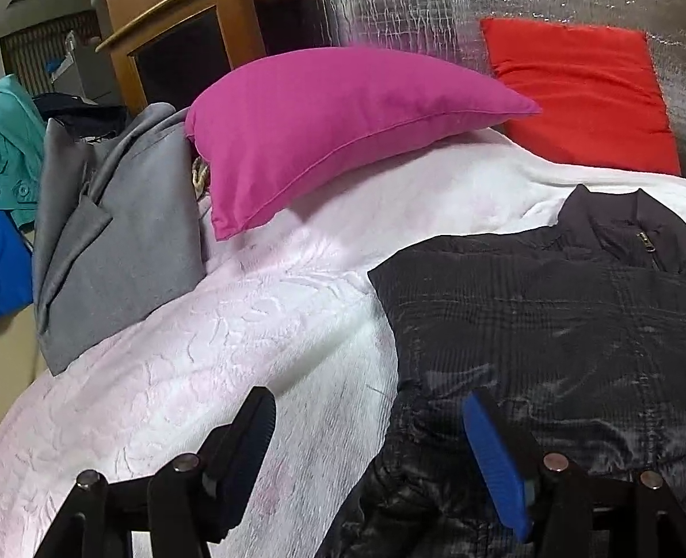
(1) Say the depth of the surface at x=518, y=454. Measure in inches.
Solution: 2.8 in.
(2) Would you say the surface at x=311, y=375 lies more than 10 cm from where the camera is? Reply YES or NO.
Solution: YES.
